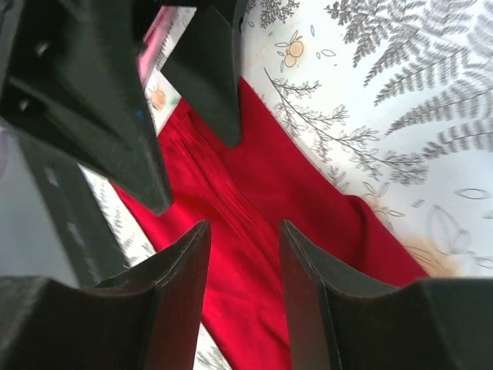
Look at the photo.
What's the along-axis gap between the gripper tips and the red cloth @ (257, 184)? I need it in centimetres.
6.1
Side offset from my fingertips to the red cloth? I need it in centimetres. Count left as positive.
-0.9
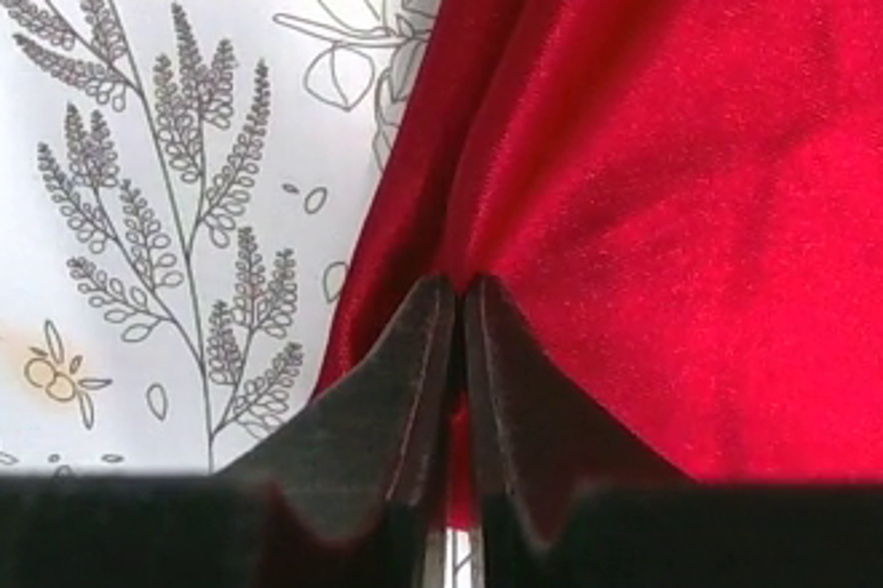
What's the along-axis gap between the gripper tips and the red cloth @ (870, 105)? I need it in centimetres.
1.5
Side offset from my fingertips to the red cloth? I need it in centimetres. Use signs: + is left.
-5.5
